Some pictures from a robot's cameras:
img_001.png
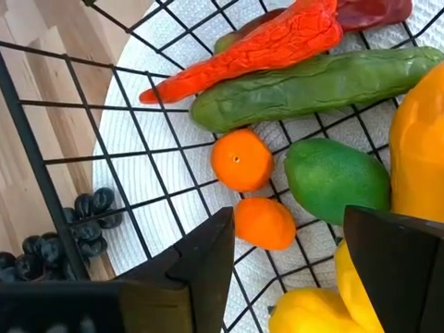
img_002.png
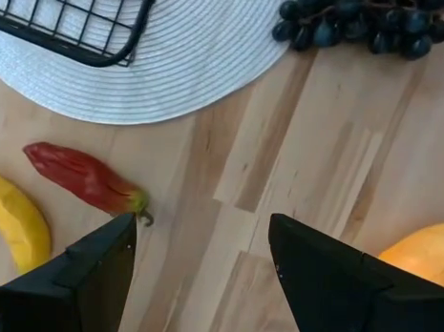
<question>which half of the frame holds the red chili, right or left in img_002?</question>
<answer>left</answer>
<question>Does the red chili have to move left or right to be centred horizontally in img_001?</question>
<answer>left</answer>
